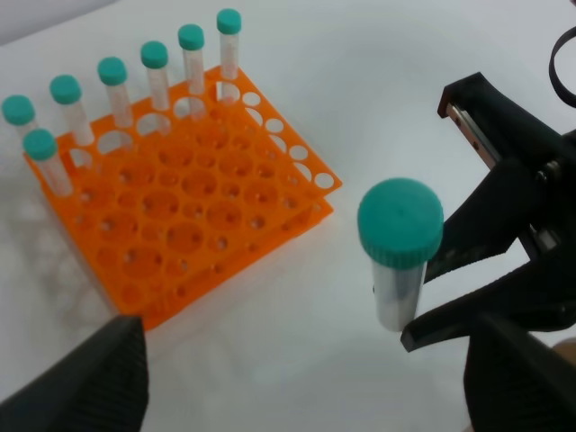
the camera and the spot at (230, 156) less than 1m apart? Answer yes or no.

Yes.

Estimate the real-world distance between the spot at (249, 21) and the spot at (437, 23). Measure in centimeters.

Just about 20.6cm.

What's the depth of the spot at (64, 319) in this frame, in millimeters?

I'd say 454mm.

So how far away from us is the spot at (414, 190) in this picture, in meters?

It's roughly 0.150m from the lens.

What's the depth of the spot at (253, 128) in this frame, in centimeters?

The spot at (253, 128) sits about 49.7cm away.

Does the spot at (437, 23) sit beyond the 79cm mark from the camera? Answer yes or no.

No.

